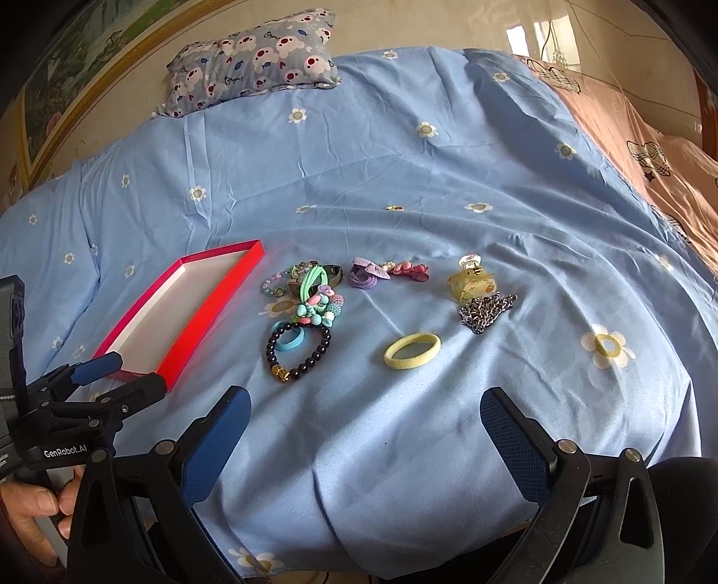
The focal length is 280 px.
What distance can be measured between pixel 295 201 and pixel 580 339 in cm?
58.1

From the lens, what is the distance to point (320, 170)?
1.903 ft

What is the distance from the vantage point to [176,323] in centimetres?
32.8

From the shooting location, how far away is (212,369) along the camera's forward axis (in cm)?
22.8

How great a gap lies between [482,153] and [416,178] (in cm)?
17.2

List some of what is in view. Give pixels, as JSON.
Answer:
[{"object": "silver chain", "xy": [486, 311]}, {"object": "yellow hair tie", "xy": [413, 351]}]

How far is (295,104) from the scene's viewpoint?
21.83 inches

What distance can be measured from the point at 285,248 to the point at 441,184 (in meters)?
0.32

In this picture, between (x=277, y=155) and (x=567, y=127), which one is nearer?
(x=567, y=127)

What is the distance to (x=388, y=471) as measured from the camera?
0.14m

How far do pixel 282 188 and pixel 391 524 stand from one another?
2.159ft

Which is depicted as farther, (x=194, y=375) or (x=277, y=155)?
(x=277, y=155)

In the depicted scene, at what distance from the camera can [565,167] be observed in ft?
1.29

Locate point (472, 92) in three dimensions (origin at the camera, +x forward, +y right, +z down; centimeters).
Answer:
(52.2, 28.3, -56.6)

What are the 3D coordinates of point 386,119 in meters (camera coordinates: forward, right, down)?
(0.545, 0.051, -0.448)

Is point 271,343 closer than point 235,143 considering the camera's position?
Yes

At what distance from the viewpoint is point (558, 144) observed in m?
0.39

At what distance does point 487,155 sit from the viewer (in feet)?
1.63
